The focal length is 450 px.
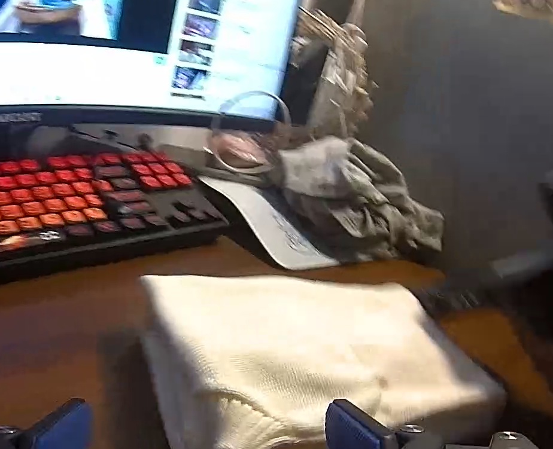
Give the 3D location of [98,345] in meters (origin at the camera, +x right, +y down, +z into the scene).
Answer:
(-0.109, 0.073, 0.250)

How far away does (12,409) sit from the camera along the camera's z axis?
0.183 metres

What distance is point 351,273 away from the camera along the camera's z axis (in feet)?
1.479

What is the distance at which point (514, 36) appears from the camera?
0.441 meters

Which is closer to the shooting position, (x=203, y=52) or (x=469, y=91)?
(x=203, y=52)

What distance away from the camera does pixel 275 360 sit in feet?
0.665

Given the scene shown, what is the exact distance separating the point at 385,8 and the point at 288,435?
57.3 centimetres

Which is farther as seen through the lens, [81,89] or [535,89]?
[535,89]

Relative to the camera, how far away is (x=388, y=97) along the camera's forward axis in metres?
0.579

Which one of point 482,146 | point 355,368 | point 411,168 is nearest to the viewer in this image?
point 355,368

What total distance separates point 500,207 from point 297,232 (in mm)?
246

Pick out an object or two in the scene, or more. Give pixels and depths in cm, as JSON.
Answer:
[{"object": "crumpled grey garment", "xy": [354, 196], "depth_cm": 46.4}, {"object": "folded cream sweater", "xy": [306, 364], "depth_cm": 20.6}, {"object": "red-lit keyboard", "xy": [1, 220], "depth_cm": 29.3}]

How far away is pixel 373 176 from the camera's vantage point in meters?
0.521

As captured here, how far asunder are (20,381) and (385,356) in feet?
0.675

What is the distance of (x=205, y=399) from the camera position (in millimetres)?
176

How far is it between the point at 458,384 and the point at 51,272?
292 mm

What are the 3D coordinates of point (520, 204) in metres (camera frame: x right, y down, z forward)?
(0.284, -0.034, 0.463)

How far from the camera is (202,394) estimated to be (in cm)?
17.6
